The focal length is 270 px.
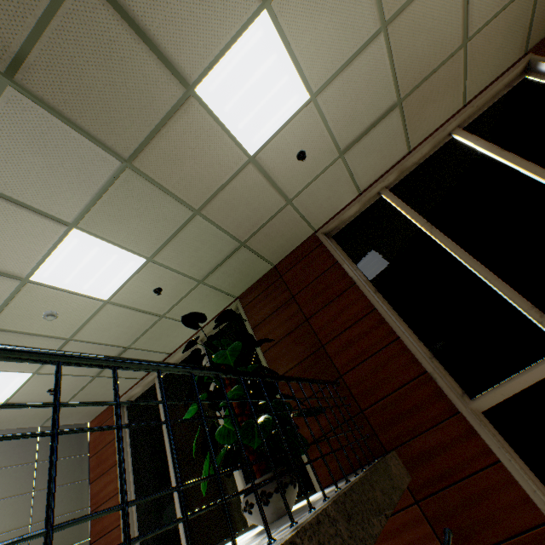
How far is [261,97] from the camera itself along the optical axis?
299cm

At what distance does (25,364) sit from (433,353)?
6097 mm

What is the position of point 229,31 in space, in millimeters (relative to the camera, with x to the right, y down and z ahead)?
(-391, -2188, 2479)

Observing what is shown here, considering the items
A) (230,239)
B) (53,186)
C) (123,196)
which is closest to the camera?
(53,186)

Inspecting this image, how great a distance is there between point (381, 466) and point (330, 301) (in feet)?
7.33

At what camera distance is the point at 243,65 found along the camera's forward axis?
270 cm

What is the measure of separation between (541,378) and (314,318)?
2.68 meters

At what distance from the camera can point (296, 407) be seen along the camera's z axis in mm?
4055

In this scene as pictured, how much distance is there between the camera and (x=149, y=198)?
3273 mm

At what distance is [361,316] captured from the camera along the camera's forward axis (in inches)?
158

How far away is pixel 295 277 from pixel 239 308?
50.9 inches

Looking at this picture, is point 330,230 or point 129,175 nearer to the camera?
point 129,175

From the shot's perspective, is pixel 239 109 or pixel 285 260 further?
pixel 285 260

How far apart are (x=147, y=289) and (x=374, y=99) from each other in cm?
422

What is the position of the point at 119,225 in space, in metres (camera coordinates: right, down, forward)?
(-1.88, -0.58, 3.35)

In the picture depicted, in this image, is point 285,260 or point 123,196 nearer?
point 123,196

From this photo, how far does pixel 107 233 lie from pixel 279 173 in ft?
7.72

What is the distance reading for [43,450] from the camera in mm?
5621

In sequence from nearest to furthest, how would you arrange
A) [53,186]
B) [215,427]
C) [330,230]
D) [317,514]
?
[317,514] < [53,186] < [215,427] < [330,230]

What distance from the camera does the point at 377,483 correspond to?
233 centimetres

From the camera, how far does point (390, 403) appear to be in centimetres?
345

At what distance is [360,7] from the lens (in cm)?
277

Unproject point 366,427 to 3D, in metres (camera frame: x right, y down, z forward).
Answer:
(1.20, 1.99, 3.49)
